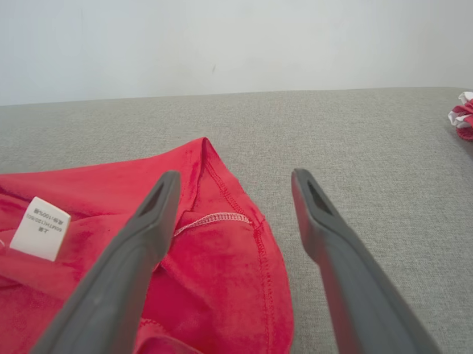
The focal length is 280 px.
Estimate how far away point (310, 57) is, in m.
0.58
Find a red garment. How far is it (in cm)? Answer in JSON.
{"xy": [218, 310], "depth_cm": 16.0}
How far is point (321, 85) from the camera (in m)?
0.61
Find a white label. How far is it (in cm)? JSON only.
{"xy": [44, 224], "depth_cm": 15.8}
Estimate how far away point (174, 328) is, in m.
0.15
